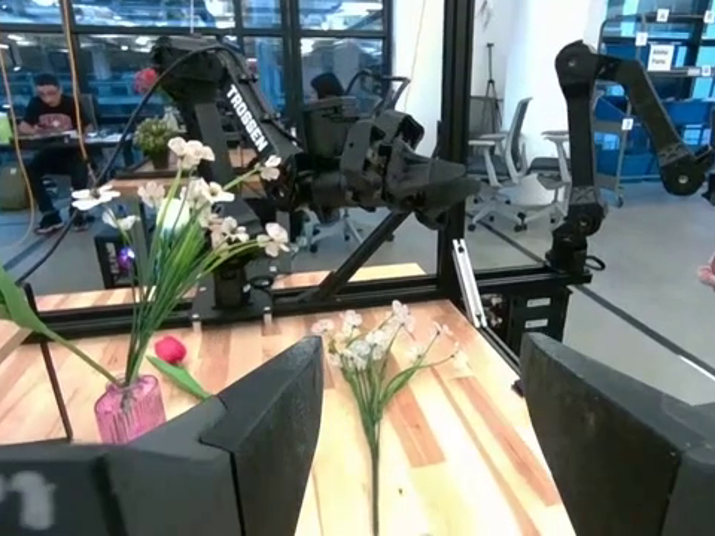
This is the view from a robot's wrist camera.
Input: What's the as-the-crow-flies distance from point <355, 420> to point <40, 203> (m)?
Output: Measured point to point, point <355, 420> and point <40, 203> are 4.27 m apart.
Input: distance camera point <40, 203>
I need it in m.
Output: From where the picture was taken, point <40, 203> is about 3.93 m away.
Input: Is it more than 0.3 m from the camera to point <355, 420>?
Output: yes
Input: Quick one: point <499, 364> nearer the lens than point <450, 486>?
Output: no
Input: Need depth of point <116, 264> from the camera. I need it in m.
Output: From where the picture was taken, point <116, 264> is about 2.48 m away.
